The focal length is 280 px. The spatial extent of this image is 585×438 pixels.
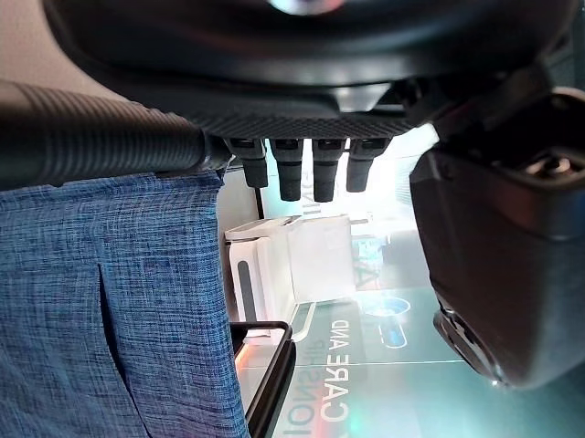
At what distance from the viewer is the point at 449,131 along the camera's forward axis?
64 millimetres

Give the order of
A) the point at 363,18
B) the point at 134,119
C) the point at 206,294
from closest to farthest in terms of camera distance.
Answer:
the point at 363,18, the point at 134,119, the point at 206,294

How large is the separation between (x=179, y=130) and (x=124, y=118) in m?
0.019

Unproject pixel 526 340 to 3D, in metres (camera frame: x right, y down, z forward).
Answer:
(0.052, 0.027, 0.066)

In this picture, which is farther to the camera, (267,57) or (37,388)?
(37,388)

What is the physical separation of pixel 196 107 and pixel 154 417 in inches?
9.87

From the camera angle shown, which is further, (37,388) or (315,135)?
(37,388)

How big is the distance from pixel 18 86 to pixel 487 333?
138 millimetres

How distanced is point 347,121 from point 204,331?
18.1 cm

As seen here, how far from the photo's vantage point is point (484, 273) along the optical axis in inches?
2.71

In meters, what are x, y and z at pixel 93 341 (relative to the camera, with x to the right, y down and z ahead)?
(-0.165, 0.087, 0.211)

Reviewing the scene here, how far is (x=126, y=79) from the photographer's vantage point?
2.10 inches

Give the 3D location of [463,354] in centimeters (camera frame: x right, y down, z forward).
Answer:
(5.2, 4.2, 9.3)

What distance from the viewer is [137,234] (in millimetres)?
196

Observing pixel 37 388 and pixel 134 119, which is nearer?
pixel 134 119

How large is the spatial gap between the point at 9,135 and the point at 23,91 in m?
0.013

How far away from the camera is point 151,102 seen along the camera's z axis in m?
0.059

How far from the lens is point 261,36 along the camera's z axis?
4.6cm

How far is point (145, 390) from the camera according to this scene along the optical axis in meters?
0.211

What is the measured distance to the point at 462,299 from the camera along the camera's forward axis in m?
0.080

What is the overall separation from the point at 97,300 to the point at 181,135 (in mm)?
176

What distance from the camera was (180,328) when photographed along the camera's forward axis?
0.198m

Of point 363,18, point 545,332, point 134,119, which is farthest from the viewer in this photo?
point 134,119
